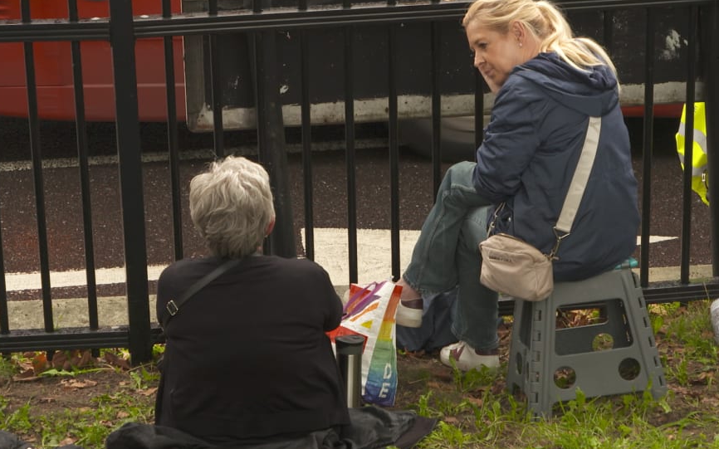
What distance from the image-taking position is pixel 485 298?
9.13 m

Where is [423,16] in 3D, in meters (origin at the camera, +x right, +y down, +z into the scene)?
(0.24, -0.78, 9.25)

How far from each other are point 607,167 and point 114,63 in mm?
1994

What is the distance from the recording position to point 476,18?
8257 millimetres

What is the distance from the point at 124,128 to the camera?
30.2 ft

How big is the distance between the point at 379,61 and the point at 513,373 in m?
1.58

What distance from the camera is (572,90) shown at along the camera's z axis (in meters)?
8.05

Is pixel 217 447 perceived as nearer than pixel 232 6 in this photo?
Yes

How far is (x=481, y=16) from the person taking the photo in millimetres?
8225

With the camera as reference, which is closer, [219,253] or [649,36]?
[219,253]

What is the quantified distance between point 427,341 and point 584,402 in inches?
59.5

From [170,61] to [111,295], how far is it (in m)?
3.36

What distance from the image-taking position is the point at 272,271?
7.69 metres

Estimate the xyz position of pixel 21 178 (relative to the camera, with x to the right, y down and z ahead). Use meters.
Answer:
(-2.28, -0.31, 16.67)

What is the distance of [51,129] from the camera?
19.6 metres

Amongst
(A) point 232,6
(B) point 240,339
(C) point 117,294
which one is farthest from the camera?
(C) point 117,294

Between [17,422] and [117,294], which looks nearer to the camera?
[17,422]

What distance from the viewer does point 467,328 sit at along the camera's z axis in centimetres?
916

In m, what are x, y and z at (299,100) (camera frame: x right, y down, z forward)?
(-0.24, -0.49, 9.71)

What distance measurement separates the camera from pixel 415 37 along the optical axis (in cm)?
963

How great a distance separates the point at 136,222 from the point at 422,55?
1.30m

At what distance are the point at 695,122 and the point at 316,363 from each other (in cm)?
356

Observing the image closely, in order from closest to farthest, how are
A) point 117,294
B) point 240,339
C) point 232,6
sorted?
point 240,339
point 232,6
point 117,294
